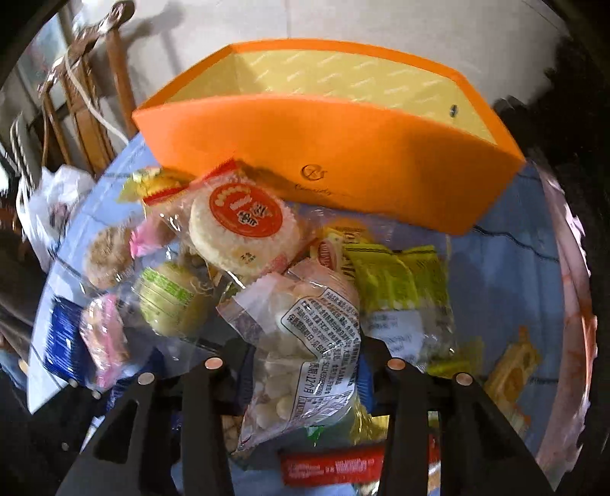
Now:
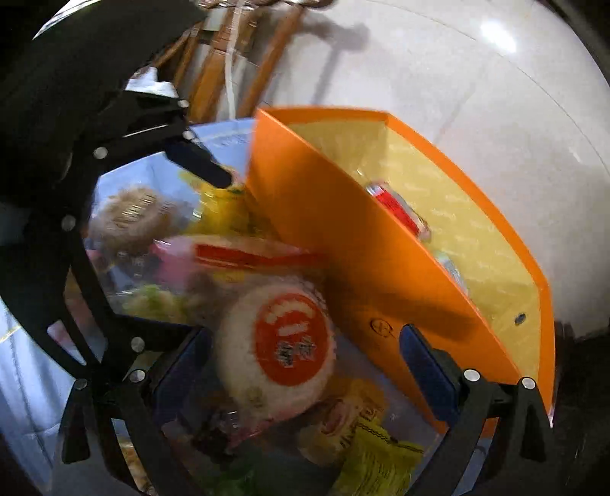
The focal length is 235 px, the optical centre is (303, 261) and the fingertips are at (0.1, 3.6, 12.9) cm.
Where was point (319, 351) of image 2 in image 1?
[272, 208]
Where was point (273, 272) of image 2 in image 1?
[204, 183]
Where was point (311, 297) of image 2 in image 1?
[239, 181]
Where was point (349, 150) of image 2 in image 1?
[222, 90]
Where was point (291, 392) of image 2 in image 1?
[271, 240]
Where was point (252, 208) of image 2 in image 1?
[178, 175]
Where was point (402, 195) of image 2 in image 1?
[287, 89]
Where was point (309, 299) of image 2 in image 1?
[239, 182]
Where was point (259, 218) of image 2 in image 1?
[185, 179]
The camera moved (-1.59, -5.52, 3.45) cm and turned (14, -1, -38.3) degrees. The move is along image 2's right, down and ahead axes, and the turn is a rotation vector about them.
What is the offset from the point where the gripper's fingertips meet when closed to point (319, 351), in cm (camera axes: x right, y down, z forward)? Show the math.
Match in image 1: (272, 208)
Lens distortion: too large to triangulate
Depth by eye ≈ 12.8 cm
Right of the camera ≈ 0.9 cm
Down from the camera ≈ 5.2 cm
Offset = (right, down, depth) - fingertips = (0.9, 5.2, 12.8) - (0.1, 3.6, 12.9) = (0.8, 1.6, -0.1) cm
Would the fingertips close on that exact spot? maybe
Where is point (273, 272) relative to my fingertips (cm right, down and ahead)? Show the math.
Match in image 1: (204, 183)
Lens distortion: too large to triangulate
Depth by eye ≈ 13.1 cm
Right of the camera = (x - centre x) · depth / focal length = (273 - 303) · 13.1 / 235 = -1.7 cm
Down from the camera = (y - centre y) · depth / focal length = (272 - 261) · 13.1 / 235 = 0.6 cm
Offset = (right, down, depth) - fingertips = (-1.7, 0.6, 13.1) - (0.1, 3.6, 12.9) = (-1.8, -3.0, 0.2) cm
Would the fingertips close on that exact spot? no
